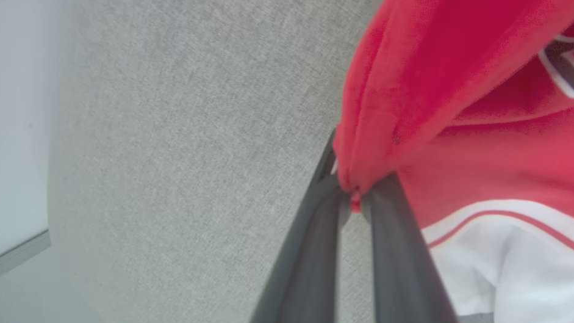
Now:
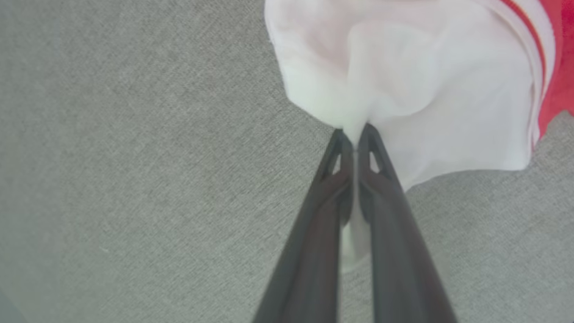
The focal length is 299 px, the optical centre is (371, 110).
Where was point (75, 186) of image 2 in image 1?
[211, 322]
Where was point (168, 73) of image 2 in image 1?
[260, 247]
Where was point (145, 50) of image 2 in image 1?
[238, 232]
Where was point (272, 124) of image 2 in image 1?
[350, 279]
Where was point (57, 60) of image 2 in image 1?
[173, 239]
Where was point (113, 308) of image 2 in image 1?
out of view
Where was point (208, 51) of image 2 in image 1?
[286, 231]
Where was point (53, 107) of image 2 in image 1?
[179, 270]
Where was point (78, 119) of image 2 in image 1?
[201, 278]
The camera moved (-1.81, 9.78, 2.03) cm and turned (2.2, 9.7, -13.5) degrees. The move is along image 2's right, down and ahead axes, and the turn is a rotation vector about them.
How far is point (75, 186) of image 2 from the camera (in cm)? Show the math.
In image 1: (211, 322)
Lens distortion: too large to triangulate
Depth by eye ≈ 18.9 cm
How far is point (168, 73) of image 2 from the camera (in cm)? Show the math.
In image 1: (260, 247)
Lens distortion: small
Without the rotation = (260, 247) rotated by (-2.2, -9.7, 13.5) degrees = (161, 235)
Shift in y = 235 - 73 = 162 px
Pixels from centre = 235 - 110 = 125 px
Depth = (focal length × move down - pixels from centre × move ahead) / shift = (299 × 9.78 - 125 × 2.03) / 162 = (2924.22 - 253.75) / 162 = 2670.47 / 162 = 16.5 cm
